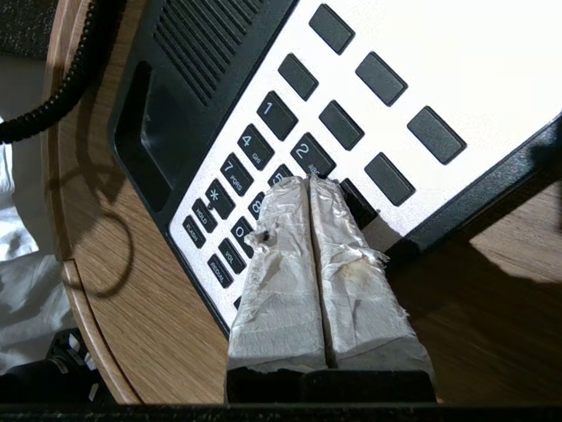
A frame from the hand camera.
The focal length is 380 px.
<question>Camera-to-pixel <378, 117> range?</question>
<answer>~4.4 inches</answer>
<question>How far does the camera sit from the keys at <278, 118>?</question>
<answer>~5.2 inches</answer>
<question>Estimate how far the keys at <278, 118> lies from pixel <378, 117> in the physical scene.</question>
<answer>~1.5 inches</answer>
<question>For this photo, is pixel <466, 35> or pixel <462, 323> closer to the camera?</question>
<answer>pixel <466, 35></answer>
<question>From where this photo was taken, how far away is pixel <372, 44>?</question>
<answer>~4.3 inches</answer>
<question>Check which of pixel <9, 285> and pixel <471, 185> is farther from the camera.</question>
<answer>pixel <9, 285></answer>
